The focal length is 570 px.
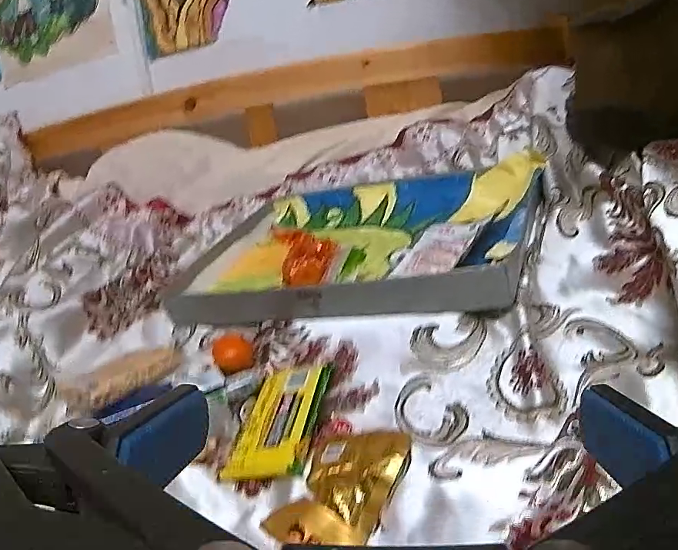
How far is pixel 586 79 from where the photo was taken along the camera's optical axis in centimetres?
47.7

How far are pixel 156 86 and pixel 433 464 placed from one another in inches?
32.92

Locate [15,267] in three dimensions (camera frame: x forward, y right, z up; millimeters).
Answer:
(686, -435, 6)

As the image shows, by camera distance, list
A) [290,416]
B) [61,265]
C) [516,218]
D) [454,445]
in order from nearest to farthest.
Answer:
[454,445] → [290,416] → [516,218] → [61,265]

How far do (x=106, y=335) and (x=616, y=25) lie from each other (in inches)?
23.23

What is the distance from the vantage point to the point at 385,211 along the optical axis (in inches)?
26.69

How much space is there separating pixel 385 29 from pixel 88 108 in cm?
54.6

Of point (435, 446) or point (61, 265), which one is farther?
point (61, 265)

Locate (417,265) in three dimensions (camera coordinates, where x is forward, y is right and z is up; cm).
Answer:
(50.1, 6.8, 0.9)

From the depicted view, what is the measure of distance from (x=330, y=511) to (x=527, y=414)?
13.5 cm

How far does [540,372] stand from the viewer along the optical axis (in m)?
0.355

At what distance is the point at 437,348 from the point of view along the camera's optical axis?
0.419 metres

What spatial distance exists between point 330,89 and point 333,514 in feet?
2.326

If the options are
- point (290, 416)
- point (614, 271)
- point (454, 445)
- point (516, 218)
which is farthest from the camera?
point (516, 218)

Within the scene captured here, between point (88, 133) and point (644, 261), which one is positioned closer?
point (644, 261)

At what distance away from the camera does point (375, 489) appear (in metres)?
0.308

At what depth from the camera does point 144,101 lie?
34.79 inches

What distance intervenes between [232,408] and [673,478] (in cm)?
37.3

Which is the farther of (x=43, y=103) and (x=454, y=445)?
(x=43, y=103)

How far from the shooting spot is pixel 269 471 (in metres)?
0.340

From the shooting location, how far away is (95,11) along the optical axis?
87.6cm

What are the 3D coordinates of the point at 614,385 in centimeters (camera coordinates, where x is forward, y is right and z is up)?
(30.4, 15.9, -6.6)

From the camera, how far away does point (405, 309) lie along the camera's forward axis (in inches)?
17.88
